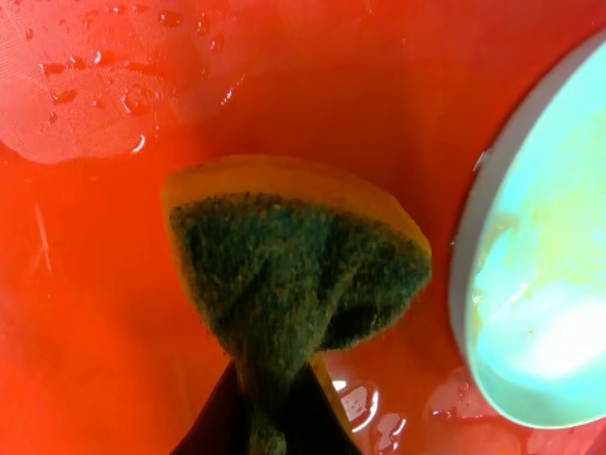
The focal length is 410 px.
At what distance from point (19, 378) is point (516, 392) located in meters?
0.21

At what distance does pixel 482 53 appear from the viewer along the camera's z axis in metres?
0.14

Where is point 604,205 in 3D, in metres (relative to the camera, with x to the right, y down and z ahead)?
(0.118, -0.009, 0.170)

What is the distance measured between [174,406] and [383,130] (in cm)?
11.7

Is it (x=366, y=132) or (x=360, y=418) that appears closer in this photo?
(x=366, y=132)

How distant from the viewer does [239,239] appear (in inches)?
3.03

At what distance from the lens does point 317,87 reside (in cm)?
12.0

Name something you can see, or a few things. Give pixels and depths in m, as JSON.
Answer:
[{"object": "tray floor", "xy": [17, 315], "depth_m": 0.109}]

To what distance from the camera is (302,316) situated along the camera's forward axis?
78mm

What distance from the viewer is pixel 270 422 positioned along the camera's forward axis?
76 mm

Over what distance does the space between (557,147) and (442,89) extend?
0.165 ft

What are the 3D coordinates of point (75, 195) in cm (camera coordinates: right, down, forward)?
(-6.1, -0.9, 10.5)

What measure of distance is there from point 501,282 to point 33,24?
0.576ft

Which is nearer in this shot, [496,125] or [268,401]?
[268,401]

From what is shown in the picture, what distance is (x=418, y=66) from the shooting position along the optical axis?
13.0cm

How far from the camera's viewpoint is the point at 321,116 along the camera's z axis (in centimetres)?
12.4

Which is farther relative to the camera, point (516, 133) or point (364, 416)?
point (364, 416)

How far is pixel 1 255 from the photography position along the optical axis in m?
0.10
